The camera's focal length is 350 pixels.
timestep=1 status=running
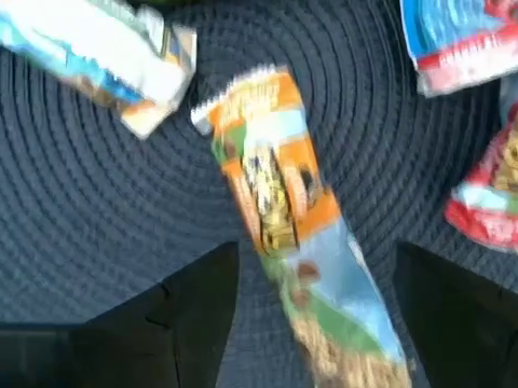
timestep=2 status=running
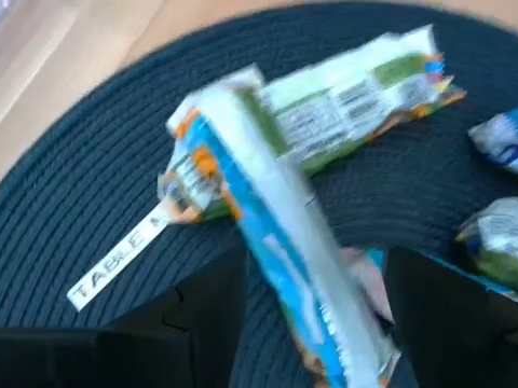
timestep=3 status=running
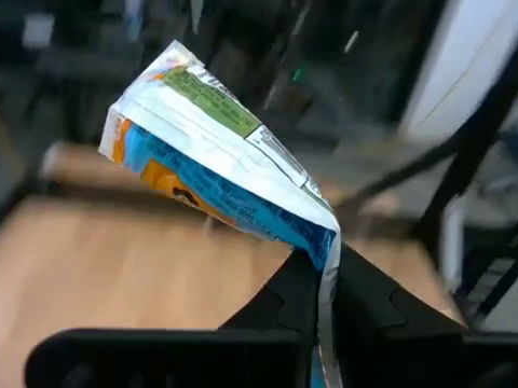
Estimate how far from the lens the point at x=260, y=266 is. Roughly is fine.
22 inches, roughly.

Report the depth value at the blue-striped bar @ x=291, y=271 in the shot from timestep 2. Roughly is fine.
Looks like 5 inches.

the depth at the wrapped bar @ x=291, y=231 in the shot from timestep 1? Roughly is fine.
It's about 4 inches away.

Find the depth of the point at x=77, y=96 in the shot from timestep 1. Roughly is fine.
About 5 inches.

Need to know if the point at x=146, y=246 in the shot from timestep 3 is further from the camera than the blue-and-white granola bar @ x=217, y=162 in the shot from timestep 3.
Yes.

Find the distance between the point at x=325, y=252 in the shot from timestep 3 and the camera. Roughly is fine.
It's 4 inches away.

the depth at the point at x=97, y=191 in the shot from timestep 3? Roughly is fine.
About 26 inches from the camera.

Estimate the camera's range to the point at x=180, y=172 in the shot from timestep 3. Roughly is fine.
Roughly 4 inches.

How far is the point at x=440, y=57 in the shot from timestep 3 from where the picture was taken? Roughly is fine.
Approximately 113 inches.

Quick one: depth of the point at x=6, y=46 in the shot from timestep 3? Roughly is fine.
It's about 62 inches away.

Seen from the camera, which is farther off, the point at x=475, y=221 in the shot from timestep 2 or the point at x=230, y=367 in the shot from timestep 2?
The point at x=475, y=221 in the shot from timestep 2 is the farther one.

